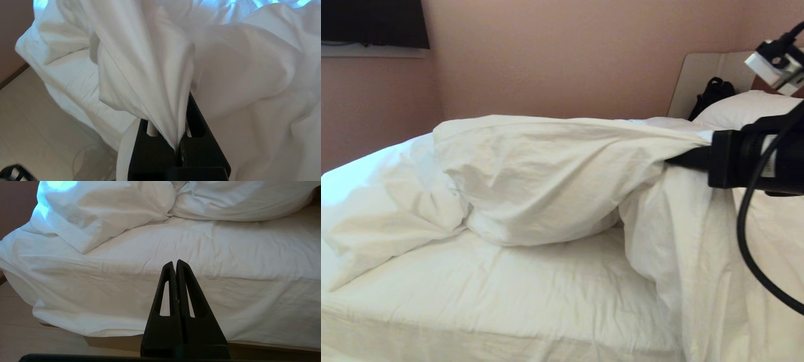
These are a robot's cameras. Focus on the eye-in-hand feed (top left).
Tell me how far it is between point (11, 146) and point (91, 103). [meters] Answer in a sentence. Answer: I'd say 1.12 m.
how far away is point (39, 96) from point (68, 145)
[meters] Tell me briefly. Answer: ~0.56 m
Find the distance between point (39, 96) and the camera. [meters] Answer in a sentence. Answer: The depth is 1.41 m.
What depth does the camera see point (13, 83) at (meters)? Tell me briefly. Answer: 1.56 m, roughly.
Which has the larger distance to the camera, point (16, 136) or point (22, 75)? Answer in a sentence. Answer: Point (22, 75) is the farther one.
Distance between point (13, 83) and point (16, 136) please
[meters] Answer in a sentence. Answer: My estimate is 0.56 m.
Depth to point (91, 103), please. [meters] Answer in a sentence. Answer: Its depth is about 0.57 m.
